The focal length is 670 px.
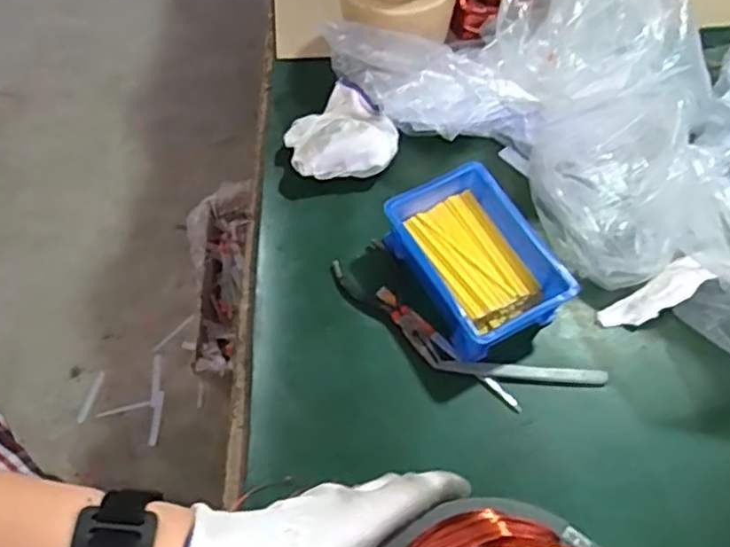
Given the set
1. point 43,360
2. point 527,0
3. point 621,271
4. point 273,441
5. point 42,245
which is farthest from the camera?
point 42,245

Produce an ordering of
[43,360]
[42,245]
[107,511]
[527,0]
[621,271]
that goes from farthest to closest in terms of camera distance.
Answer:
[42,245]
[43,360]
[527,0]
[621,271]
[107,511]

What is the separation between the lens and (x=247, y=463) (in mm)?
529

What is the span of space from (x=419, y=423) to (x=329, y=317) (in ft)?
0.38

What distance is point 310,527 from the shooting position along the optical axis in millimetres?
314

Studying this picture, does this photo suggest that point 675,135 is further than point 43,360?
No

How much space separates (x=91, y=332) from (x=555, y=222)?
1151 mm

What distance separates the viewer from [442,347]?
1.847 ft

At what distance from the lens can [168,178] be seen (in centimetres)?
162.5

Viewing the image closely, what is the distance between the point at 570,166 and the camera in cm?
62.5

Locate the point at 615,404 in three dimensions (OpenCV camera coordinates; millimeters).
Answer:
(199, 105, 555)

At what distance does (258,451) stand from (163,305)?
1005 millimetres

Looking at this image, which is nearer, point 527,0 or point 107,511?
point 107,511

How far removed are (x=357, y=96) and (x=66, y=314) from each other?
3.624 feet

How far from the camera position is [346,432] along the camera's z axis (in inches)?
21.32

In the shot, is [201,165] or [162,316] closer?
[162,316]

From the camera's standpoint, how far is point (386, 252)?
611 mm

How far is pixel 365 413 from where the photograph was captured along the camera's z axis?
0.55 m

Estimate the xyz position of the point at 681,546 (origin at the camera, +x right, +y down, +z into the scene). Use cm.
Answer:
(22.9, 19.9, 50.7)

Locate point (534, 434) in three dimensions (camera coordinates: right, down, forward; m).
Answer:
(0.134, 0.128, 0.545)

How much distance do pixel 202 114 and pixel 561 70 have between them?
1292mm

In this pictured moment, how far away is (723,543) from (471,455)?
0.18 metres

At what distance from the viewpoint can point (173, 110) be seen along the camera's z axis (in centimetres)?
174.1
